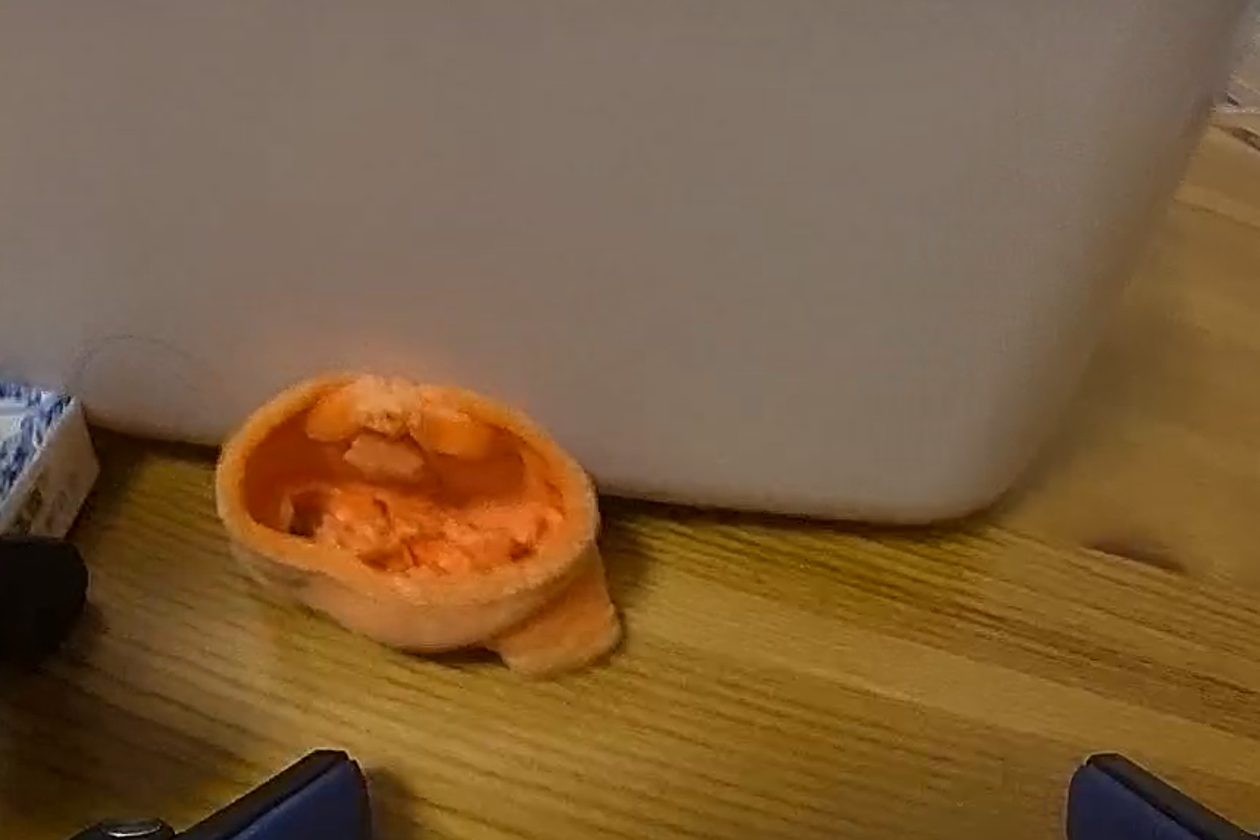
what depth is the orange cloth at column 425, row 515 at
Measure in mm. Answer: 173 mm.
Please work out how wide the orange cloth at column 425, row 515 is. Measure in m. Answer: 0.041 m.
